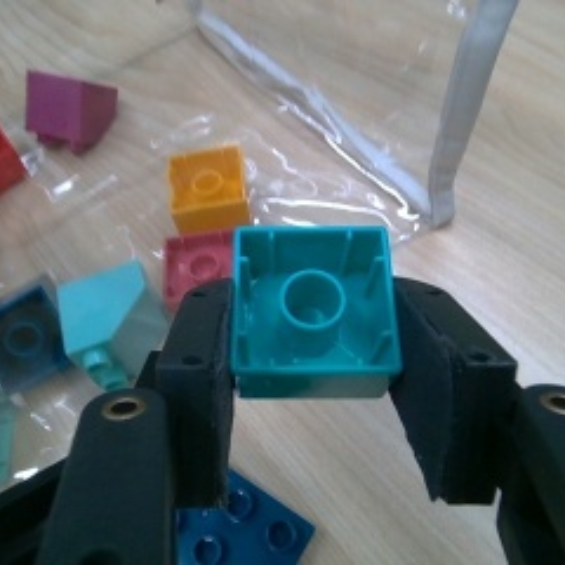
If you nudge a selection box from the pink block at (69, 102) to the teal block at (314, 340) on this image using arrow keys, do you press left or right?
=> right
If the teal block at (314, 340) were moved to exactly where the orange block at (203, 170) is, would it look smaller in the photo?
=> yes
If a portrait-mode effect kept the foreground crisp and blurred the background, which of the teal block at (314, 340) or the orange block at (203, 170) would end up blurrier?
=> the orange block
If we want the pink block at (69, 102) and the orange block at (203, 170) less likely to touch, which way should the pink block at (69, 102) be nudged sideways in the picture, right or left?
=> left
